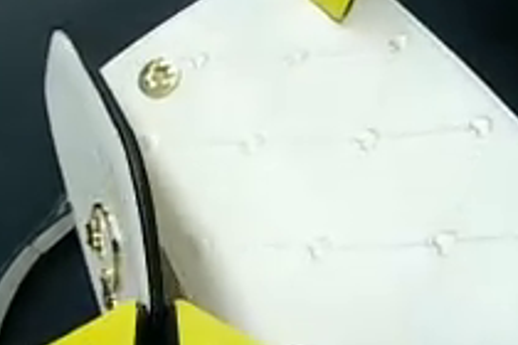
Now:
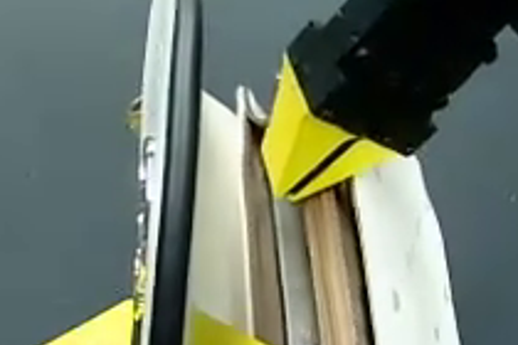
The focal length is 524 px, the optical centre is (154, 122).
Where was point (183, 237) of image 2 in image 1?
moved
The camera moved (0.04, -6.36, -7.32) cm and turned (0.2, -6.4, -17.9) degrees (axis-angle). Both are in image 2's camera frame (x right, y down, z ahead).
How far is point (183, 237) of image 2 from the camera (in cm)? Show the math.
Same point in image 1: it moved, so can't triangulate
Estimated depth ≈ 8.2 cm
